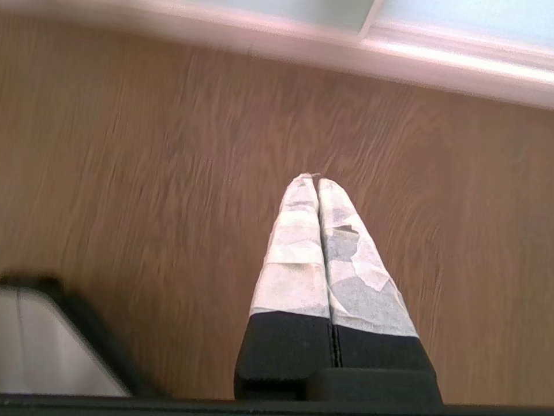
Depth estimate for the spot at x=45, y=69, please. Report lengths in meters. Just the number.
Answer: 0.666
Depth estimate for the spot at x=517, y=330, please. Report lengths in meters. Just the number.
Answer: 0.666
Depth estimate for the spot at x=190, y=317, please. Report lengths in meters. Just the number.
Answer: 0.621
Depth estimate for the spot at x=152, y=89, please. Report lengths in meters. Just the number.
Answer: 0.673
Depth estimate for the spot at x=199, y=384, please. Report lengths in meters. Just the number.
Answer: 0.607
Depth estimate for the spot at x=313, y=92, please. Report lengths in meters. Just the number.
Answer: 0.692
